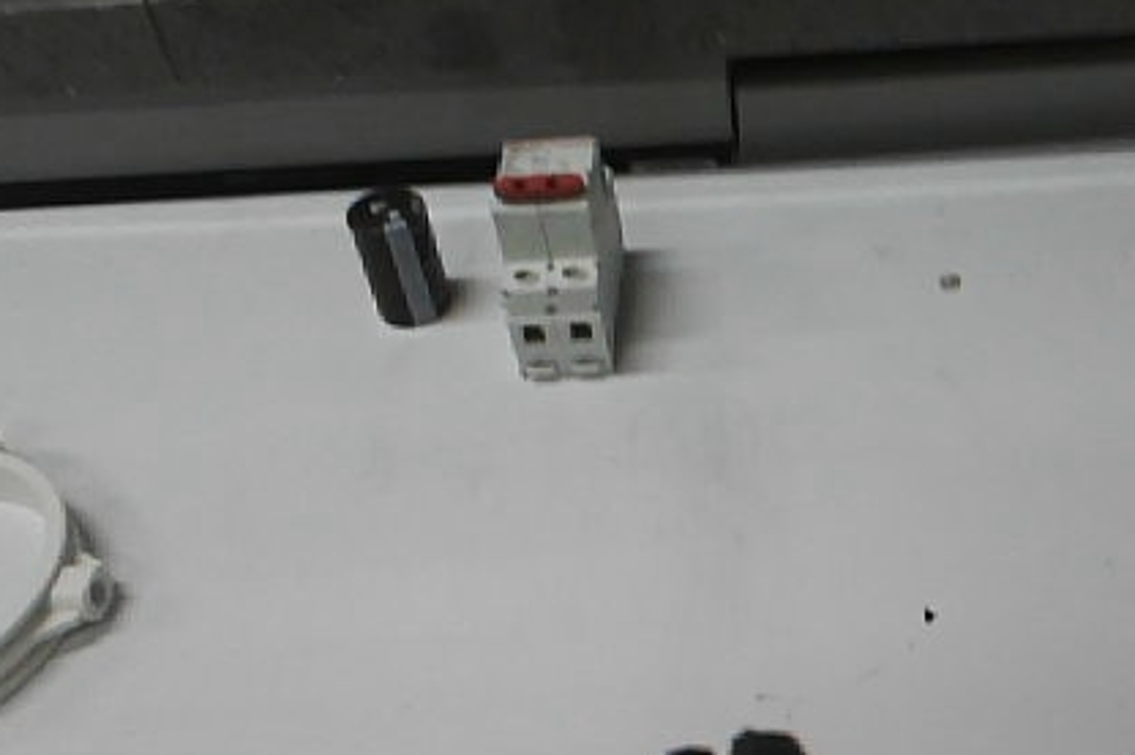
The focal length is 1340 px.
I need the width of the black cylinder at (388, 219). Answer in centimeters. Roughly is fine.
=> 3 cm
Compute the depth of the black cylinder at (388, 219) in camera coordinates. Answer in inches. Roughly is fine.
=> 20 in
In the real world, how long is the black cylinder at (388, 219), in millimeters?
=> 52 mm
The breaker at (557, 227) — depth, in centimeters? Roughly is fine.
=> 47 cm
